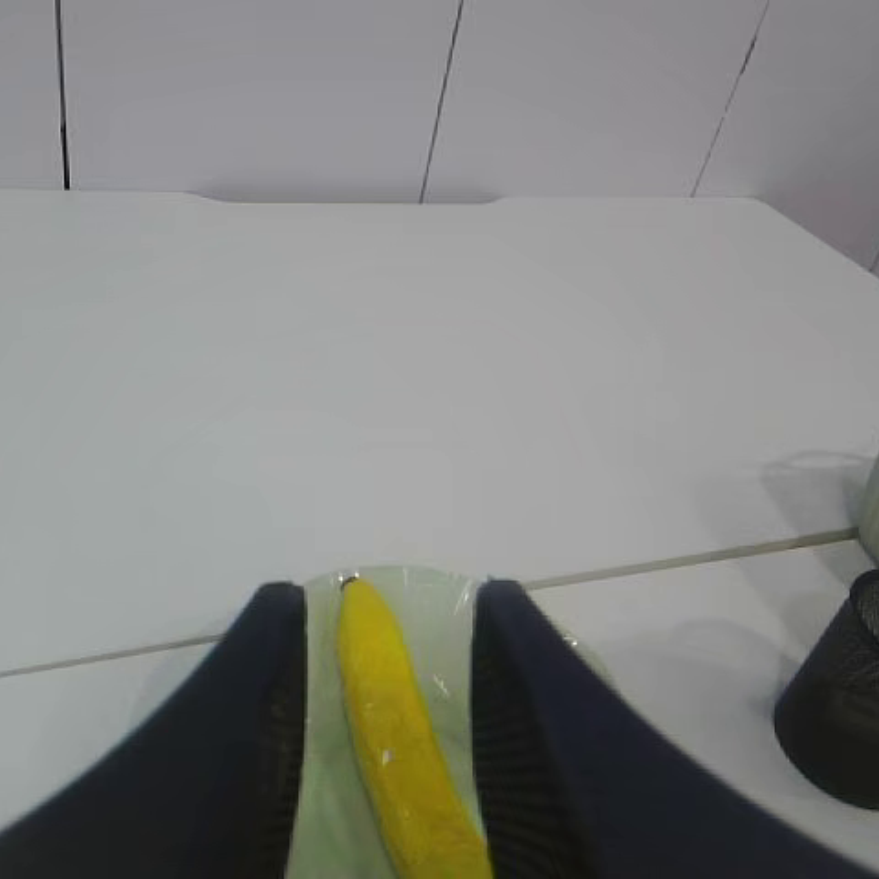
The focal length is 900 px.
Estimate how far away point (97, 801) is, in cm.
7.0
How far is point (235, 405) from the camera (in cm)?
69.7
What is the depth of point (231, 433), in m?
0.669
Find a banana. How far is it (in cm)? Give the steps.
Location: (401, 751)
Edge pixels: (355, 754), (430, 725)
Apparent size = √((430 − 355)² + (754 − 725)²) = 80 px
True size ≈ 3.9 cm
Distance = focal length × true size / apparent size = 900 × 3.9 / 80 = 43.9 cm
